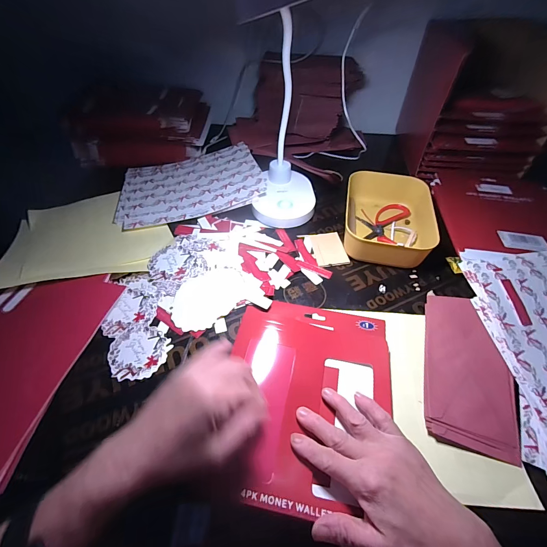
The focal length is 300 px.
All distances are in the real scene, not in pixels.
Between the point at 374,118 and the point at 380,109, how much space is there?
25mm

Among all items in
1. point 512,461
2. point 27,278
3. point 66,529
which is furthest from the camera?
point 27,278

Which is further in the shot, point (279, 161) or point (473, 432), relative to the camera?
point (279, 161)

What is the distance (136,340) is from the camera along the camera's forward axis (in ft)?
1.299

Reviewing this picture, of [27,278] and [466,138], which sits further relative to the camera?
[466,138]

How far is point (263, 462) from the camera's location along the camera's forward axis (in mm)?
305

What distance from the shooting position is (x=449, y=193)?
57.0cm

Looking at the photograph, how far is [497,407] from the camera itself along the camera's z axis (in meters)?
0.342

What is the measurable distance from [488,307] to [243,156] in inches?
20.14

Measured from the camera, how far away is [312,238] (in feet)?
1.722

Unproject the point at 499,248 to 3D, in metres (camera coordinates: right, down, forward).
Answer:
(0.350, -0.039, 0.468)

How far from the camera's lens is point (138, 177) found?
629 mm

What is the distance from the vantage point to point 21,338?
1.293 ft

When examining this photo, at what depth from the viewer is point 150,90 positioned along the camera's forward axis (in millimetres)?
723

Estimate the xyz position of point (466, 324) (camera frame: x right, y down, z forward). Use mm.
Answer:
(250, 67, 392)

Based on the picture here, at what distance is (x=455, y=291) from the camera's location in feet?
1.505

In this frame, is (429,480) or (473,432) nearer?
(429,480)

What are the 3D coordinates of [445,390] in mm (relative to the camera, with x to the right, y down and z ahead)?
(202, 137, 355)

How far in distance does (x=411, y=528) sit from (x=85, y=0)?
0.927 meters

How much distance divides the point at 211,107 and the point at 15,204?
49.0 cm

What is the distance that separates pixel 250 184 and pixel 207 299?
0.251 m

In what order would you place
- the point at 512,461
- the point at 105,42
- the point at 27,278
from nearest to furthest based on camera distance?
1. the point at 512,461
2. the point at 27,278
3. the point at 105,42

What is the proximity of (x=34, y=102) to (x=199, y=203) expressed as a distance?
0.376m
